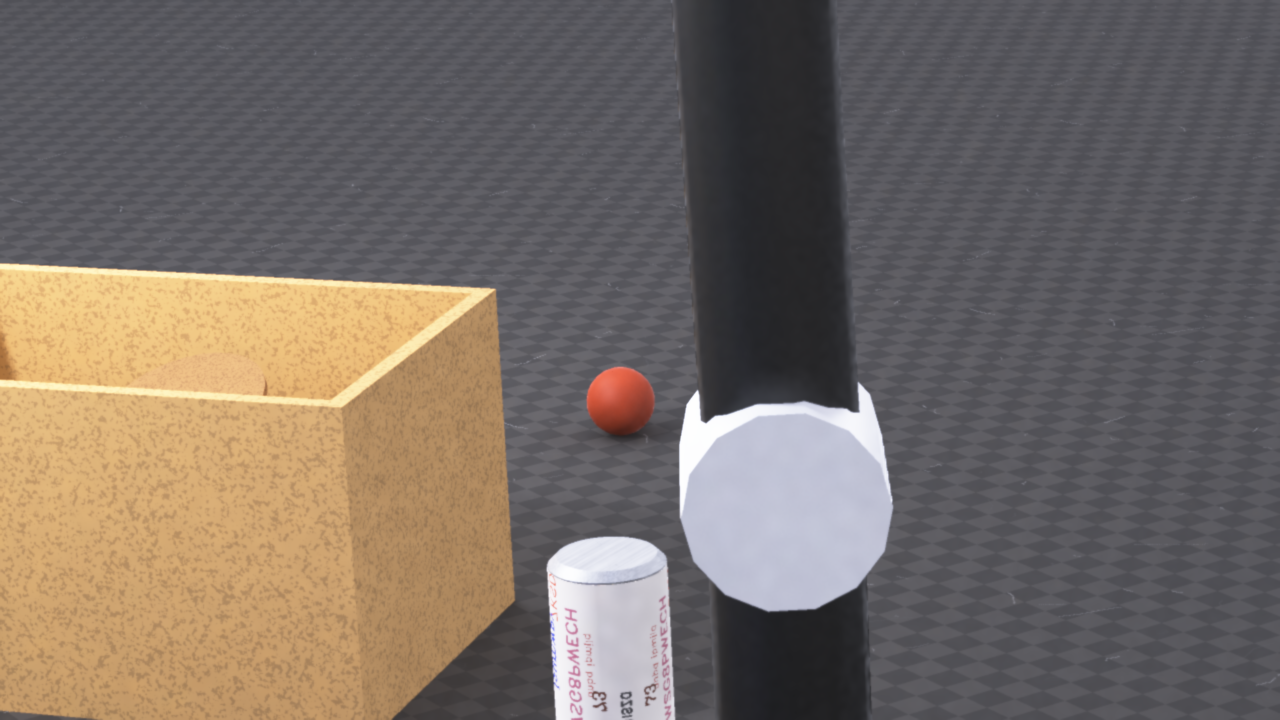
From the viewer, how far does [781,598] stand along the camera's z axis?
1.708 metres

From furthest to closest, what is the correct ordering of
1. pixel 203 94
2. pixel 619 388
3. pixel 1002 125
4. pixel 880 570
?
pixel 203 94 → pixel 1002 125 → pixel 619 388 → pixel 880 570

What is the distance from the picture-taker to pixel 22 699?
206.2 cm

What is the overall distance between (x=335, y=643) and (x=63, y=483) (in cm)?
15.5

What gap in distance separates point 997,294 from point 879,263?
0.112 meters

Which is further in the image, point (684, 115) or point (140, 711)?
point (140, 711)

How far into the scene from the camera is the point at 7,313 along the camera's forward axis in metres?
2.223

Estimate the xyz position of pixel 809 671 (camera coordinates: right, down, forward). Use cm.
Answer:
(7.1, 13.0, 173.3)

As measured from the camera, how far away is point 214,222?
294.9 centimetres

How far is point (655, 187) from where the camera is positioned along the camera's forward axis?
2982 millimetres

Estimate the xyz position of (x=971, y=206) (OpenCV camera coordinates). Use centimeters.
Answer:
(23.0, -10.7, 289.0)

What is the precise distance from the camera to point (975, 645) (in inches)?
82.20

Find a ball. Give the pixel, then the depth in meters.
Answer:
[620, 401], 2.417 meters

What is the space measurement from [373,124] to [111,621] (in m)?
1.216

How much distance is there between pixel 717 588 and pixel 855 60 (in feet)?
5.357

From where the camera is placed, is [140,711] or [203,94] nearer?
[140,711]

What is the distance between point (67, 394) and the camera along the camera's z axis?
2.001 m

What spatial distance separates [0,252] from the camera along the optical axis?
2.900 metres
